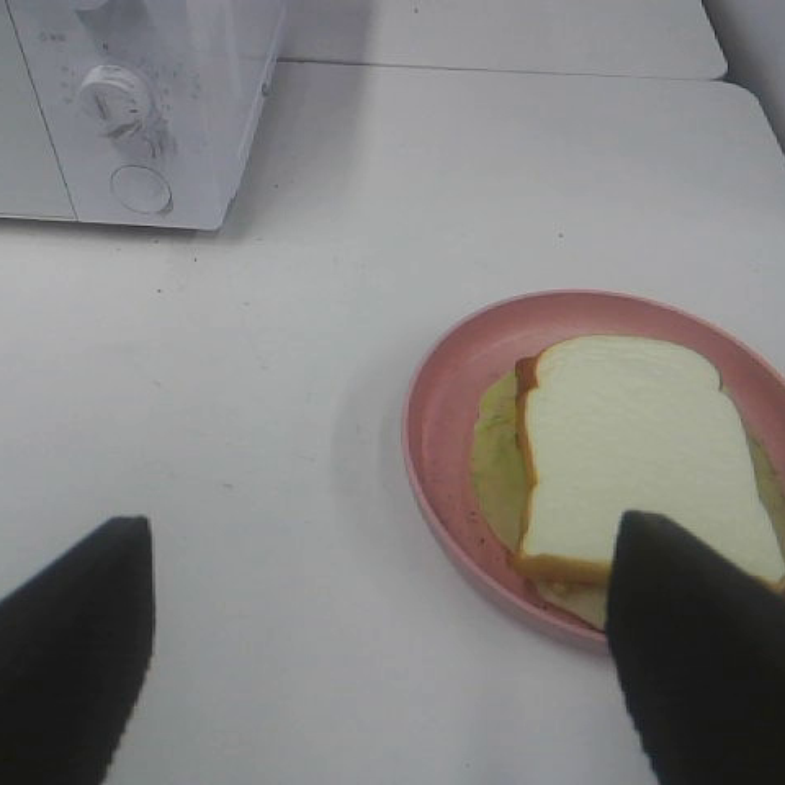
Toward the round pink plate seen at (610, 301), the sandwich seen at (628, 442) must move in the image in this vertical direction: up.
For the round pink plate seen at (610, 301) to be centred across the width of the image, it must move to the left.
Horizontal side of the sandwich seen at (628, 442) where the fingertips appear: left
